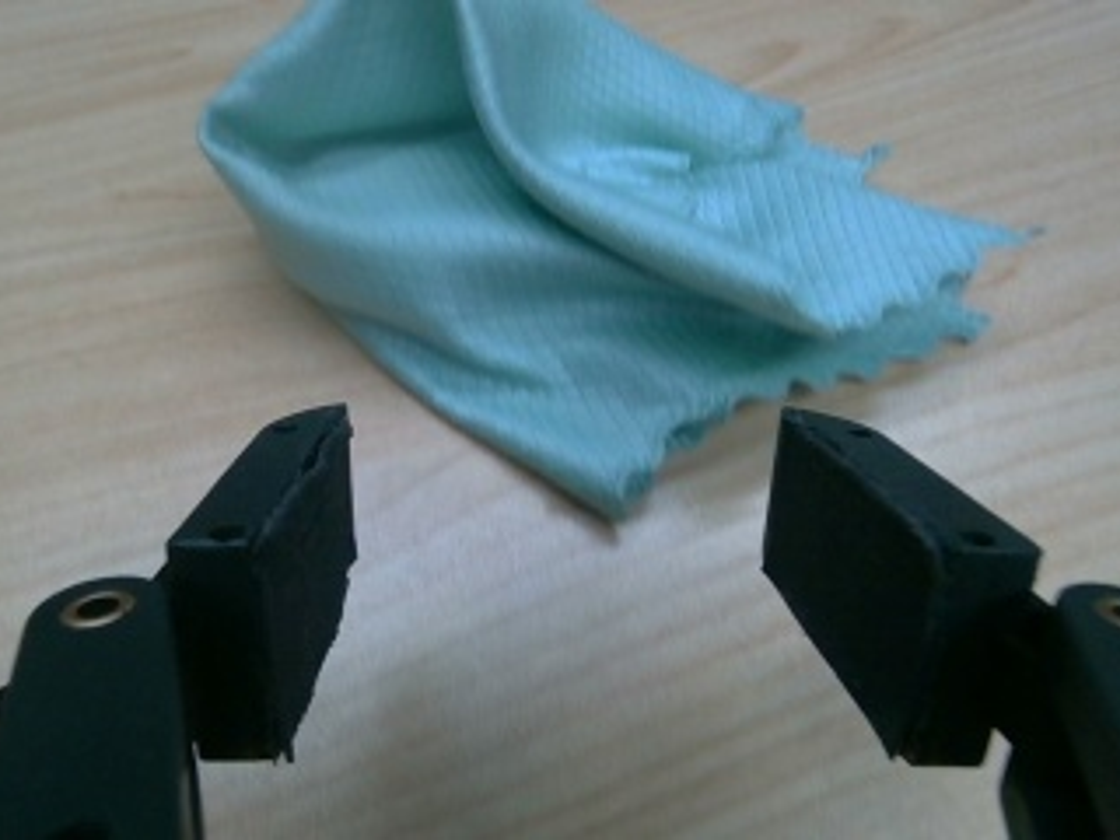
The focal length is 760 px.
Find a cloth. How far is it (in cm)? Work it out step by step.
Pixel: (565, 218)
Opposite edges: (261, 56), (827, 384)
Size in the image = sqrt((827 - 261)**2 + (384 - 56)**2) = 654 px
True size ~ 12.5 cm
Distance = focal length * true size / size in the image = 760 * 12.5 / 654 = 14.5 cm
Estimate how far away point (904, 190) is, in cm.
18.5
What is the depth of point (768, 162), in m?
0.166
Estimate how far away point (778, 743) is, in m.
0.118
